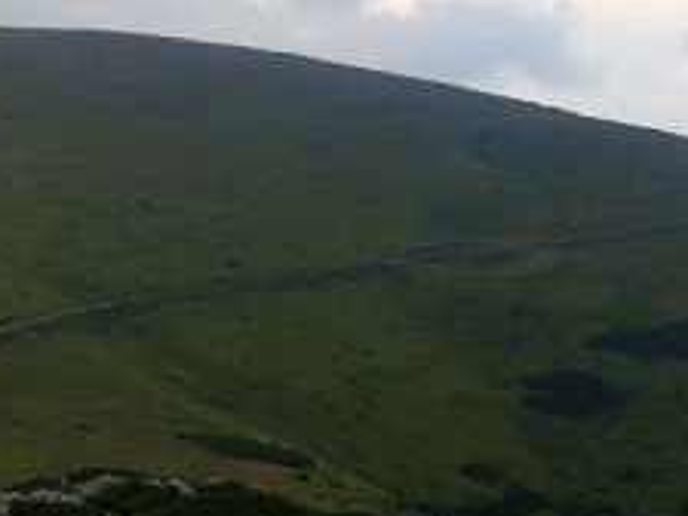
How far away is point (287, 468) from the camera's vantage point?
57389 millimetres

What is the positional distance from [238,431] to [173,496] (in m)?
31.3

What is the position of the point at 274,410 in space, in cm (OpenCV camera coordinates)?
(-492, 1054, 7527)

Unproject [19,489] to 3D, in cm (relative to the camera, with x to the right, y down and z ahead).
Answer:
(-999, 714, 3281)

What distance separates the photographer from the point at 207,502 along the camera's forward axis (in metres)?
33.0

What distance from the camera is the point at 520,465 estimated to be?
7396 cm

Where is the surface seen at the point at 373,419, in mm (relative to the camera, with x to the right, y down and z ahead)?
(1875, 11378, 77219)

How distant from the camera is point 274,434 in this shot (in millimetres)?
69031

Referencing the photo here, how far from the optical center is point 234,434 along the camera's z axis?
6341 centimetres

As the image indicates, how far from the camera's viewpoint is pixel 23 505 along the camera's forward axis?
29.5 meters

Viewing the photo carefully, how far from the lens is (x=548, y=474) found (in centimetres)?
7342

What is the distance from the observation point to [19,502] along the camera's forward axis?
2987 centimetres

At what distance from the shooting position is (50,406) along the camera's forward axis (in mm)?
63913
